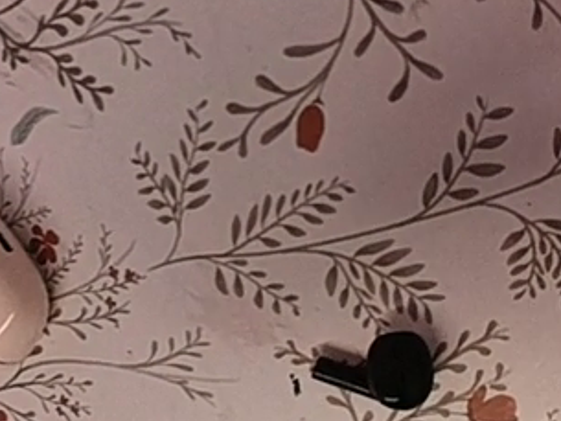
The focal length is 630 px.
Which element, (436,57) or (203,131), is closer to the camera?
(436,57)

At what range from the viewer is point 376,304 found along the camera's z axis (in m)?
0.146

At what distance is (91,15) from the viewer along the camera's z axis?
0.173 m

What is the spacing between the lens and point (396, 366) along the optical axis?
137 mm

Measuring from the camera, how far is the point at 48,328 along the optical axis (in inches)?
7.90

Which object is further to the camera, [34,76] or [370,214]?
[34,76]

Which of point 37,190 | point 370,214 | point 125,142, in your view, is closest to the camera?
point 370,214

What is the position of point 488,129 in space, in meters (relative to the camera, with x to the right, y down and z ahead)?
(0.044, -0.017, 0.128)

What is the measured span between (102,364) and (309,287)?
0.080 meters

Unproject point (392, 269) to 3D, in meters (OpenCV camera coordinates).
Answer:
(0.026, 0.014, 0.143)

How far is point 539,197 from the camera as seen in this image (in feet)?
0.411

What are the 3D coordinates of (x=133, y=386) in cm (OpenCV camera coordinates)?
(-4.6, 5.5, 18.7)

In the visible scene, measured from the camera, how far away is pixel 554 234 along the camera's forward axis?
12.5 centimetres

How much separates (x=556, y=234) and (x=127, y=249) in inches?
4.56

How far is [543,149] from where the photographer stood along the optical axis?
123 mm

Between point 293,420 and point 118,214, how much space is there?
7.5cm

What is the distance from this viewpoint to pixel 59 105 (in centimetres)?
18.3

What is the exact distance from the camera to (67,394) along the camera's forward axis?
203 millimetres

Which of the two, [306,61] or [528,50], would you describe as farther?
[306,61]

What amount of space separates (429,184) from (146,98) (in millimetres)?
80

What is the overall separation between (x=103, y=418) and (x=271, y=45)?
0.132 m

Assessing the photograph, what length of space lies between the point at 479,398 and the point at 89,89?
135 millimetres

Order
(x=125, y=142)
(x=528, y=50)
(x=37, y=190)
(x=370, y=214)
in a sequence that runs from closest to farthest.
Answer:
(x=528, y=50) < (x=370, y=214) < (x=125, y=142) < (x=37, y=190)
